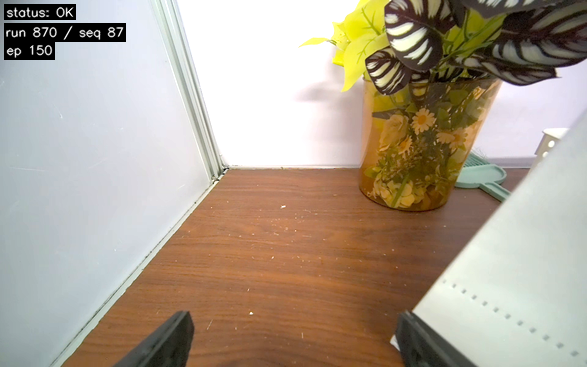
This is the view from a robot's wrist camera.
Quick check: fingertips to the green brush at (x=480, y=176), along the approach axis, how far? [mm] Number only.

285

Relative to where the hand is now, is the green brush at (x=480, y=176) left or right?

right

